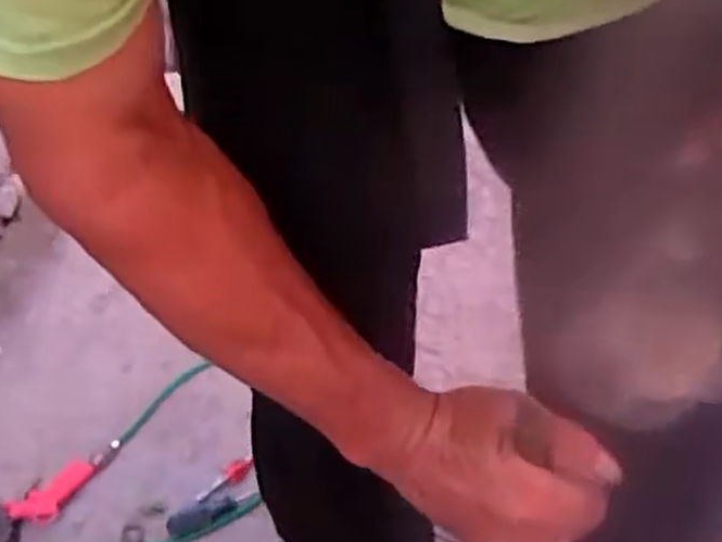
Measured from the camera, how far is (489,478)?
0.45 metres

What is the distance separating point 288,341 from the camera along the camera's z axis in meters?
0.43

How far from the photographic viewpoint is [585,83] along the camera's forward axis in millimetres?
662

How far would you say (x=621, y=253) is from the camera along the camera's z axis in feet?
2.17

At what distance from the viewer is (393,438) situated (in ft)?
1.54

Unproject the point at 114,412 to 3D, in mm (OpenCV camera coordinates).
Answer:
(-373, 214, 1207)

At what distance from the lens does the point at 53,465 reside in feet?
3.70

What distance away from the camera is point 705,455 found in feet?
2.16

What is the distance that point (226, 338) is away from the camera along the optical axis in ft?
1.38

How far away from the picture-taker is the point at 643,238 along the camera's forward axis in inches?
25.94

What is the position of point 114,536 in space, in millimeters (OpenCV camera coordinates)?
(-331, 359, 1058)

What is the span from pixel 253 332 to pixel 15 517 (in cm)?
82.0

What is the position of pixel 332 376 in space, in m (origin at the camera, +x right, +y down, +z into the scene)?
(-0.016, 0.058, 0.450)

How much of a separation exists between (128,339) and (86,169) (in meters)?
1.01

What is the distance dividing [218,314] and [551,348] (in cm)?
34.6

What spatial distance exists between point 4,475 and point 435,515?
86.7cm

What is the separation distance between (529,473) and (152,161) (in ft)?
0.81
